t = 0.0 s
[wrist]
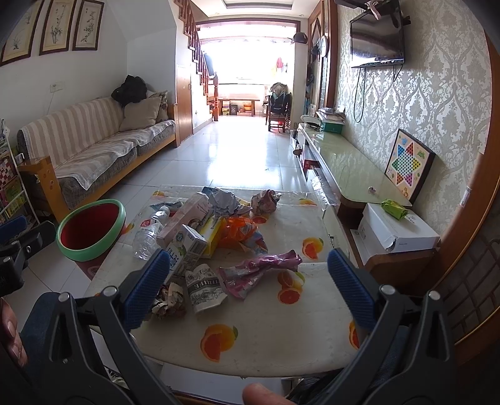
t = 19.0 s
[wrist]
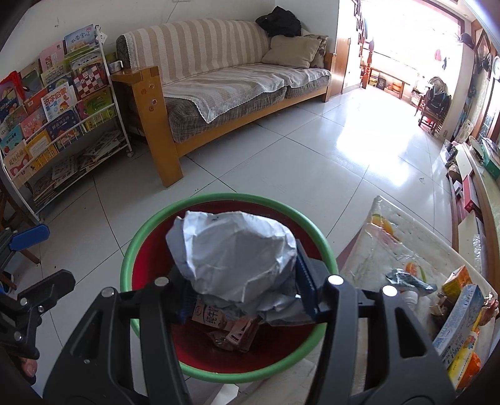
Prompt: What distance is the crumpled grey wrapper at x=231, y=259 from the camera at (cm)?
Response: 7.8 cm

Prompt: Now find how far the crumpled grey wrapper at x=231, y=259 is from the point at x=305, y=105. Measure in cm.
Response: 192.6 cm

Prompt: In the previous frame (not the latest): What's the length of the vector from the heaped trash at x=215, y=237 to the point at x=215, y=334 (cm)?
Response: 19.0 cm

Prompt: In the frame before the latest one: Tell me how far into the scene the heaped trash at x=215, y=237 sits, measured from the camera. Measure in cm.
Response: 37.3 cm

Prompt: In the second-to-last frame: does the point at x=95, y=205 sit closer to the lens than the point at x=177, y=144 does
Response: Yep

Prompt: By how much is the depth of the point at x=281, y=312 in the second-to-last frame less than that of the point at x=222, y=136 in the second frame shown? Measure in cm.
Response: 95.4 cm

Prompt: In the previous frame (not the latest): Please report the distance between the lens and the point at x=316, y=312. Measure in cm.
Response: 27.8 cm

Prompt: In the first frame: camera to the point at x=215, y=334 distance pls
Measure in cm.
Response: 24.4 cm

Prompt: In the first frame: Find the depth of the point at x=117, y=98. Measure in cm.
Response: 162.7 cm

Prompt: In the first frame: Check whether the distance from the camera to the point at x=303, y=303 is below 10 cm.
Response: Nope

